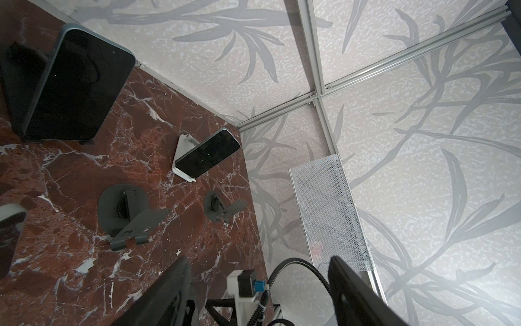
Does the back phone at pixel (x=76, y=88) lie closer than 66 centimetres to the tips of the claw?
yes
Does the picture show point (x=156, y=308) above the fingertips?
no
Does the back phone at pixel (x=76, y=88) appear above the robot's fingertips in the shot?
yes
